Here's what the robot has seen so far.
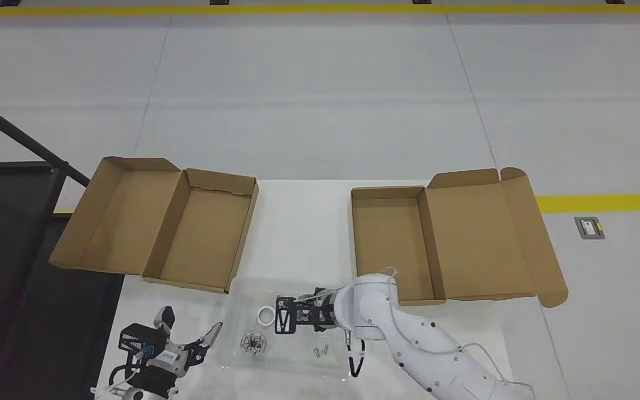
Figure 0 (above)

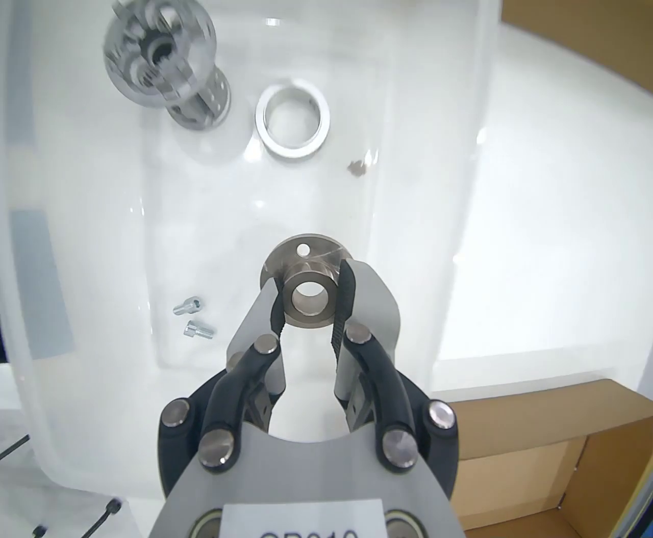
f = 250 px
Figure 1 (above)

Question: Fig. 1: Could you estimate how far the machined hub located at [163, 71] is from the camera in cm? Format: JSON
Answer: {"result_cm": 11.3}

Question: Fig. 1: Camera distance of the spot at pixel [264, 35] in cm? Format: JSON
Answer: {"result_cm": 16.2}

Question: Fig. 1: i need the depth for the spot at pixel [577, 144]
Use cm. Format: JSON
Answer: {"result_cm": 18.9}

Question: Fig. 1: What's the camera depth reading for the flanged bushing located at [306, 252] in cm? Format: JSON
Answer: {"result_cm": 12.7}

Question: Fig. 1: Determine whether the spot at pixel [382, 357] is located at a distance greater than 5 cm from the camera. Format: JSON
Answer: {"result": true}

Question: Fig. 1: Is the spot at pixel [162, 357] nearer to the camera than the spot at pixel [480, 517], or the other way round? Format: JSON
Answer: {"result": "spot at pixel [162, 357]"}

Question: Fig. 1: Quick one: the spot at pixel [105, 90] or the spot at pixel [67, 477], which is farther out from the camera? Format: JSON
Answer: {"result": "spot at pixel [67, 477]"}

